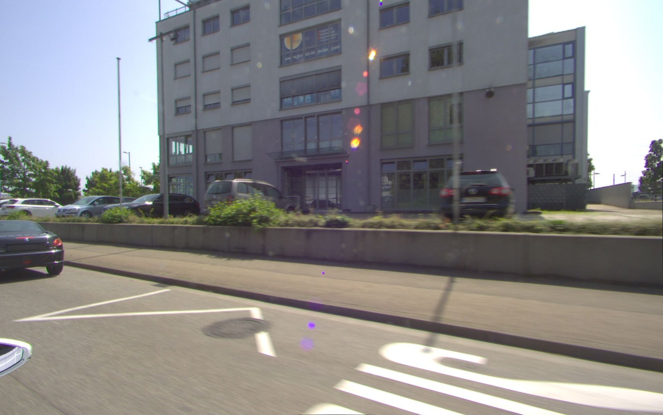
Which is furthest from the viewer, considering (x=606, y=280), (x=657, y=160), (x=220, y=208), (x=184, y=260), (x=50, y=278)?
(x=657, y=160)

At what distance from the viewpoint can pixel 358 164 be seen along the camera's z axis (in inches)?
867

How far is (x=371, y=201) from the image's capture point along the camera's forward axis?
21674mm

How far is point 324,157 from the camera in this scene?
75.7ft

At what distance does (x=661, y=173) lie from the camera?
57.9 m

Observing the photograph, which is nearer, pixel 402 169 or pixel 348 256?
pixel 348 256

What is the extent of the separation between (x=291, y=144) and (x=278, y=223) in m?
14.9

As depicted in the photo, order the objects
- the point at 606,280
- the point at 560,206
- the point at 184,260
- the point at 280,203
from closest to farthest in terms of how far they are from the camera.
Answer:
1. the point at 606,280
2. the point at 184,260
3. the point at 280,203
4. the point at 560,206

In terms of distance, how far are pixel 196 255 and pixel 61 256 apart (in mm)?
3356

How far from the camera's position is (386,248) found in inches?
322

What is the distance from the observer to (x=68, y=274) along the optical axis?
8.65 metres

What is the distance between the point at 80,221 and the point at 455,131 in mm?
18071

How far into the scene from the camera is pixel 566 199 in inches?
869

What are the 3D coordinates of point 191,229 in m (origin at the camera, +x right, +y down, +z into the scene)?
(-4.93, 0.53, 11.94)

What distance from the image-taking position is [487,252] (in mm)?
7032

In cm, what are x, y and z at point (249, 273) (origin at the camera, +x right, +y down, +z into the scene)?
(-190, 133, 787)

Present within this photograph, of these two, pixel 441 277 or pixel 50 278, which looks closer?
pixel 441 277

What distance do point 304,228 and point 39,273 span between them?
6.86 meters

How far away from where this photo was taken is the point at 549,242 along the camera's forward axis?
6.49 m

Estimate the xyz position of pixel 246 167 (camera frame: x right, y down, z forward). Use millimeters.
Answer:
(-6594, -3439, 26034)

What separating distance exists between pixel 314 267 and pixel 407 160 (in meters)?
14.2

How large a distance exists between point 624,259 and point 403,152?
610 inches

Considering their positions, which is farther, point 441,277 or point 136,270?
point 136,270
